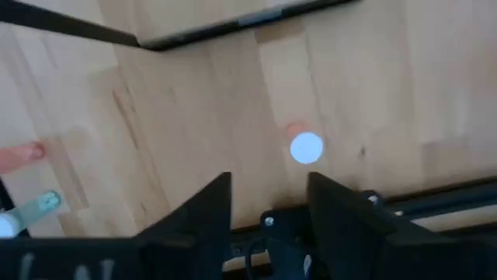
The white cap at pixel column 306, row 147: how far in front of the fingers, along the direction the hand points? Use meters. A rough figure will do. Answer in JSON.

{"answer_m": 0.10}

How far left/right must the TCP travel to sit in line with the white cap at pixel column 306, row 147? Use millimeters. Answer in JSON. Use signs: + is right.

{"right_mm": 37}

